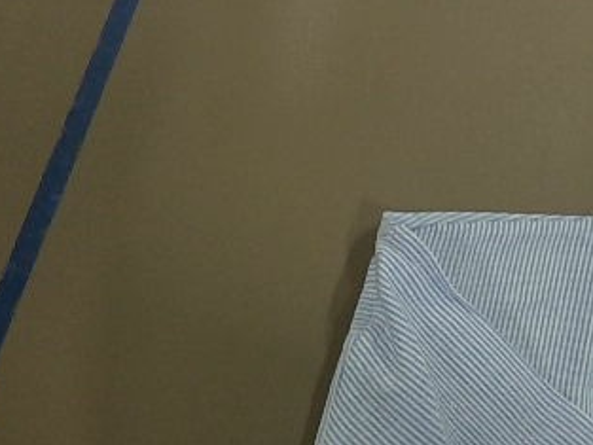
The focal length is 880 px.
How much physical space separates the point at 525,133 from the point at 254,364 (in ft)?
0.555

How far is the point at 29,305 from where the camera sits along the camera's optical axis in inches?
14.40

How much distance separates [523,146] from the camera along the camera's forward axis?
412mm

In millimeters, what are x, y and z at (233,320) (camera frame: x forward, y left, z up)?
(372, 26, -41)

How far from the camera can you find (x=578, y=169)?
41.1 centimetres

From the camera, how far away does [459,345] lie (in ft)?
1.236

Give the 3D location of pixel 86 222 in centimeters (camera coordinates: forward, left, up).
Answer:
(37.9, 8.6, 0.0)

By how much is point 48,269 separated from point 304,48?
0.498ft

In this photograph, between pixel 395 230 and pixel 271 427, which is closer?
pixel 271 427

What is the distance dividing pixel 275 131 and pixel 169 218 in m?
0.062

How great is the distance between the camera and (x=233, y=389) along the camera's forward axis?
36.2cm

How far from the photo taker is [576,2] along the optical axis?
1.450 ft

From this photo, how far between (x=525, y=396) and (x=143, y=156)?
0.642 ft

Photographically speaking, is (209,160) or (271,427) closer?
(271,427)

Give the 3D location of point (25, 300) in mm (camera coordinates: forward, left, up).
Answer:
(367, 107, -31)

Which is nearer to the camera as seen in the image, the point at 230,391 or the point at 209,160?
the point at 230,391

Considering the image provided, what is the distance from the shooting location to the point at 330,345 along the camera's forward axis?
1.221ft

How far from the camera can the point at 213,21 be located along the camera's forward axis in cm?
41.6

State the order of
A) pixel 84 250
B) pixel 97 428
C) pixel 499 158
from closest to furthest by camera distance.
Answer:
pixel 97 428 → pixel 84 250 → pixel 499 158

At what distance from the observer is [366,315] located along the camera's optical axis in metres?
0.378

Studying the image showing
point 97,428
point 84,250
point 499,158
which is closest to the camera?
point 97,428

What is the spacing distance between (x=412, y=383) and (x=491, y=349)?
39 millimetres

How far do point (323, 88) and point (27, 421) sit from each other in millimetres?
190
